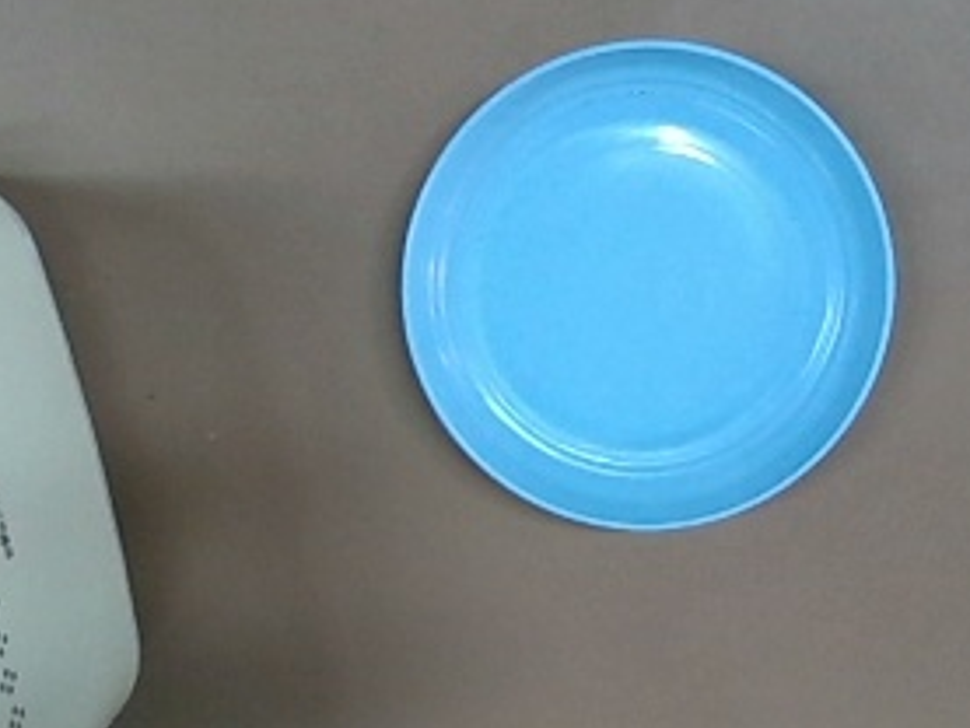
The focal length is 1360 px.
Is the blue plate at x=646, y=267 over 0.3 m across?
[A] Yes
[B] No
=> B
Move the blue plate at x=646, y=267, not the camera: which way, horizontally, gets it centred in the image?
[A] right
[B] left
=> B
